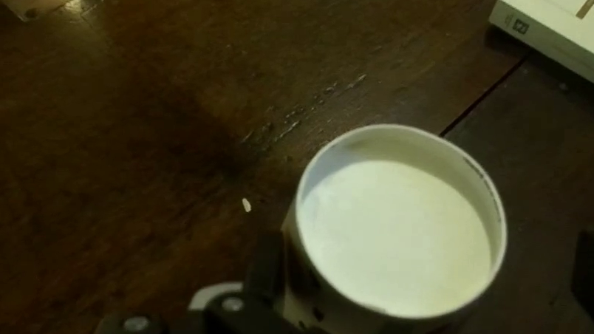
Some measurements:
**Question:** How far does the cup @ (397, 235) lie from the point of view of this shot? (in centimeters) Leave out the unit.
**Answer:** 14.6

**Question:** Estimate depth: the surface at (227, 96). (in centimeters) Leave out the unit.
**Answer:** 32.6

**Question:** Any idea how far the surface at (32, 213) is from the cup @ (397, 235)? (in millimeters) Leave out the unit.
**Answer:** 206

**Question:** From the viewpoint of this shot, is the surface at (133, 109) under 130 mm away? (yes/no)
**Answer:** No.

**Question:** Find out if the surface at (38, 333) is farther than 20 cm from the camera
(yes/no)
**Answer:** Yes.

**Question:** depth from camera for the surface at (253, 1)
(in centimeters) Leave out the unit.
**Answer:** 38.1

